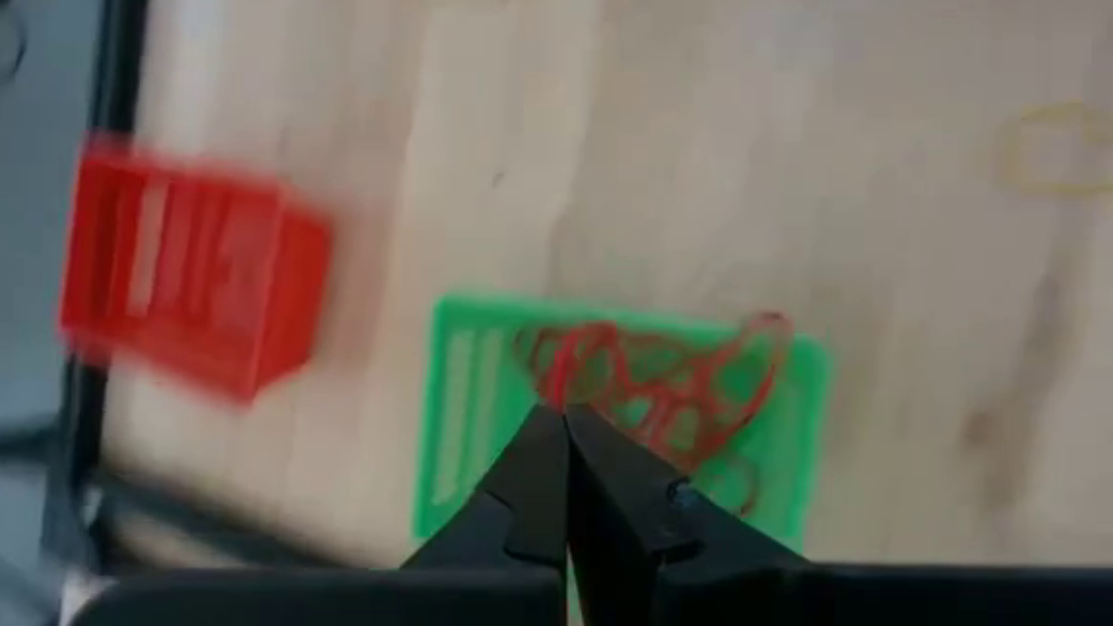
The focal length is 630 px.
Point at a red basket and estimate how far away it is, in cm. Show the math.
Position in the image: (196, 262)
Endpoints: (69, 249), (320, 303)
Apparent span = √((320 − 69)² + (303 − 249)²) = 257 px
Actual span ≈ 15.0 cm
Depth = focal length × actual span / apparent span = 630 × 15.0 / 257 = 36.8 cm
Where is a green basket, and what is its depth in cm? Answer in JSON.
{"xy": [481, 394], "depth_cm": 29.6}
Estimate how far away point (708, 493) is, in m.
0.278
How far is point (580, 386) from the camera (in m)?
0.295
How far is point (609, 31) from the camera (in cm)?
28.5
